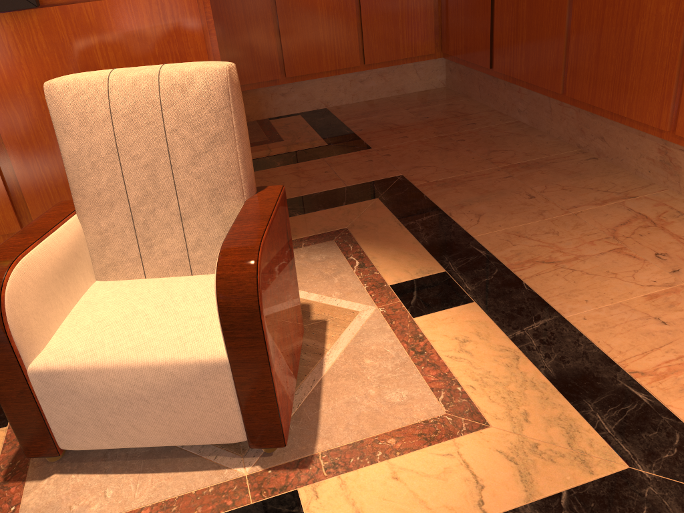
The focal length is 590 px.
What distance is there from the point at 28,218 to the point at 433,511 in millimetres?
1766

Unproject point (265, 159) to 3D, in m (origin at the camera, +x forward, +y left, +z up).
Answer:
(3.76, 0.49, 0.47)

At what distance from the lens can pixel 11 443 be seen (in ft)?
5.78

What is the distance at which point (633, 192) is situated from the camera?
2.83m

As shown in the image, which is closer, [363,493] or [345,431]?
[363,493]

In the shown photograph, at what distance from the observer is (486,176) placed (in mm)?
3176

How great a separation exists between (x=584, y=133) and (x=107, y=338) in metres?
2.80

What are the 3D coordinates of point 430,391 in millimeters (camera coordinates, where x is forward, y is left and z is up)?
(1781, -266, -478)

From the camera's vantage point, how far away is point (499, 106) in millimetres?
4155

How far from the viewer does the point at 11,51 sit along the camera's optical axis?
1961mm

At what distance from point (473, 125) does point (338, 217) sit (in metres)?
1.53

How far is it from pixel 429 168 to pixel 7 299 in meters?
2.38

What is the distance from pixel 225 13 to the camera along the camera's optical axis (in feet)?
13.6

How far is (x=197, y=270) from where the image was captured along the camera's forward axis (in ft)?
5.87

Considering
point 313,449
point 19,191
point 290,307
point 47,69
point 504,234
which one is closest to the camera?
point 313,449

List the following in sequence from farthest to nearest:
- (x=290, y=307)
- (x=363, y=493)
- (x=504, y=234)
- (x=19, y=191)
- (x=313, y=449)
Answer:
(x=504, y=234), (x=19, y=191), (x=290, y=307), (x=313, y=449), (x=363, y=493)

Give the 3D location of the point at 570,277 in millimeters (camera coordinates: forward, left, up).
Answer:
(2249, -867, -170)

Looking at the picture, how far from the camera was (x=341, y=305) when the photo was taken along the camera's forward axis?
2231mm

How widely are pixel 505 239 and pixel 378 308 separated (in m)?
0.72

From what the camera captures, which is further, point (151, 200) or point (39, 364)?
point (151, 200)

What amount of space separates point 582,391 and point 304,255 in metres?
1.28

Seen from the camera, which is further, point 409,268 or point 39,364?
point 409,268

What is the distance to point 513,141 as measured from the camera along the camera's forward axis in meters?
3.62
